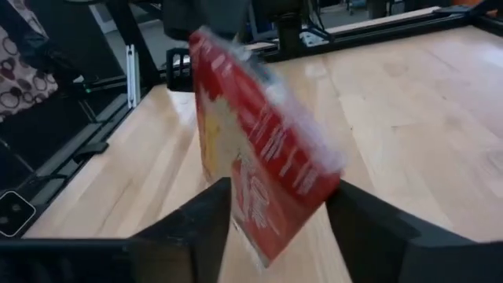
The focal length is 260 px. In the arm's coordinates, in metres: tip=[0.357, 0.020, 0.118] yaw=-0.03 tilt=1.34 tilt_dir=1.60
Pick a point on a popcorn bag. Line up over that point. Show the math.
Popcorn bag: at (264, 148)
Going straight down, the gripper lands at: (276, 186)
Offset right in the picture ≈ -0.002 m
Offset up in the picture ≈ 0.005 m
Picture right, in the arm's axes = (cos(yaw), sin(yaw)) = (cos(-0.03), sin(-0.03)) = (1.000, -0.030)
Picture up, in the arm's axes = (-sin(yaw), cos(yaw)) = (0.030, 1.000)
Move = offset right × picture right + offset up × picture up = -0.002 × (1.000, -0.030) + 0.005 × (0.030, 1.000) = (-0.002, 0.005) m
Target = tip + move = (0.357, 0.020) + (-0.002, 0.005) = (0.355, 0.025) m
Length of the move = √((-0.002)² + 0.005²) = 0.005 m
Lined up before moving (within 0.02 m)? 0.005 < 0.02, so yes
